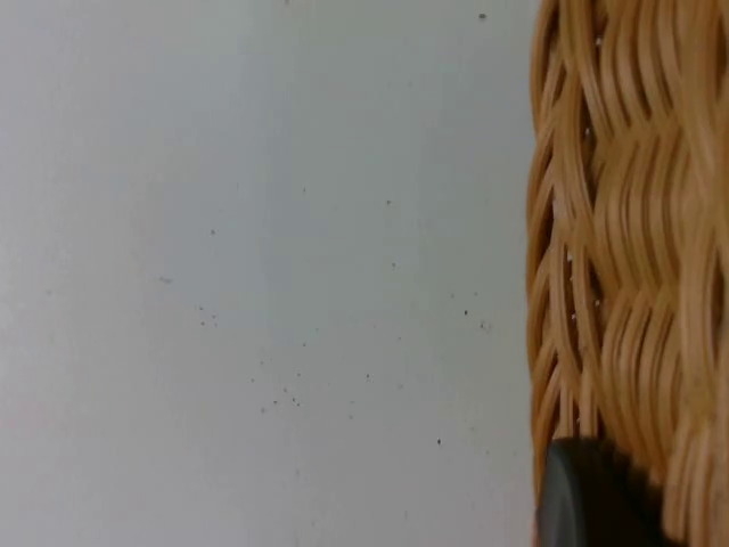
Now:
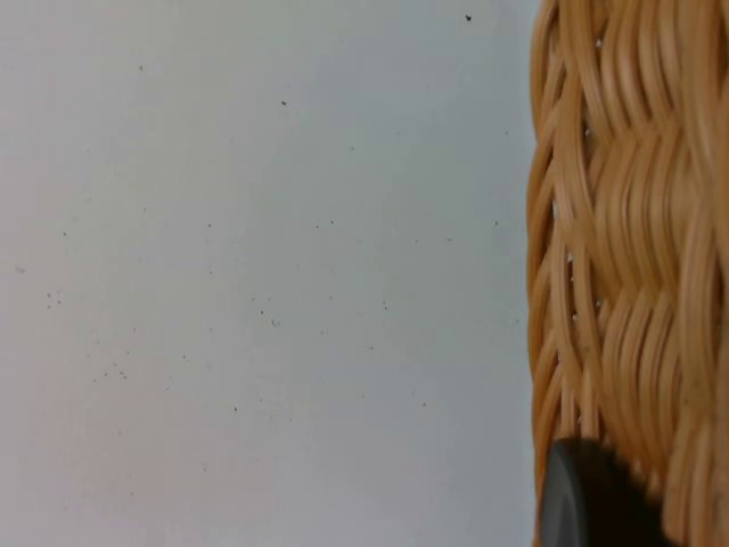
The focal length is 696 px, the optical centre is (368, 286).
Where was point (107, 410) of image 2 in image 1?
[277, 446]
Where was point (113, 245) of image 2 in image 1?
[272, 231]
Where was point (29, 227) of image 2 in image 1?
[169, 215]
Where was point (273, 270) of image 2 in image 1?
[486, 250]
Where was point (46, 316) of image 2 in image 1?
[196, 327]
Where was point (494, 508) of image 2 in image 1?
out of view
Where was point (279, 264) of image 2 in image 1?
[494, 241]
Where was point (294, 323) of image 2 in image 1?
[520, 323]
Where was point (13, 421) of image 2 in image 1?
[165, 460]
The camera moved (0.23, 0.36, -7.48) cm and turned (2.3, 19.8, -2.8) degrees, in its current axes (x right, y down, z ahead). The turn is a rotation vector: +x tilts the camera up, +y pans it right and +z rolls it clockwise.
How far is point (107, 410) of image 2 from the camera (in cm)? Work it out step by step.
Match in image 1: (277, 446)
Lens distortion: small
Corrected for the turn = (277, 446) rotated by (-2.3, -19.8, 2.8) degrees = (-3, 485)
Shift in x = -3 - 107 = -110 px
Pixels from centre = -3 - 368 = -371 px
Depth = (focal length · move right - pixels from centre · move ahead) / shift = (696 · 0.23 - (-371) · (-7.48)) / (-110) = (160.08 - 2775.08) / (-110) = -2615 / (-110) = 23.8 cm
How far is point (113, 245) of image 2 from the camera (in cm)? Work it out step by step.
Match in image 1: (272, 231)
Lens distortion: small
Corrected for the turn = (272, 231) rotated by (-2.3, -19.8, 2.8) degrees = (7, 243)
Shift in x = 7 - 113 = -106 px
Pixels from centre = 7 - 368 = -361 px
Depth = (focal length · move right - pixels from centre · move ahead) / shift = (696 · 0.23 - (-361) · (-7.48)) / (-106) = (160.08 - 2700.28) / (-106) = -2540.2 / (-106) = 24.0 cm
